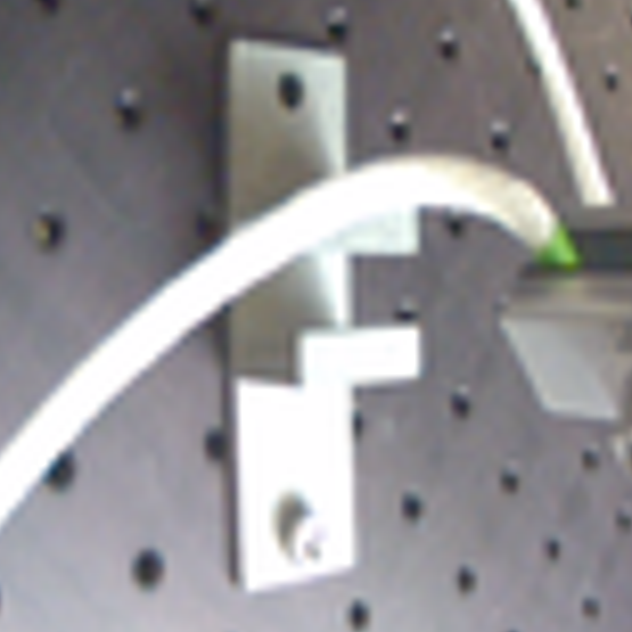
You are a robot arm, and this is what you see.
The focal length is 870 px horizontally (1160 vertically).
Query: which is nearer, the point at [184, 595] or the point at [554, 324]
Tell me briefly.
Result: It looks like the point at [554, 324] is nearer.
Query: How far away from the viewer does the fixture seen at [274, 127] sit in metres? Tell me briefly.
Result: I'd estimate 0.187 m.
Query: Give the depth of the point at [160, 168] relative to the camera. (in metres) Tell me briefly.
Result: 0.176 m, roughly.
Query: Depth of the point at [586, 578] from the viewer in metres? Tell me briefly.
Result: Looks like 0.249 m.
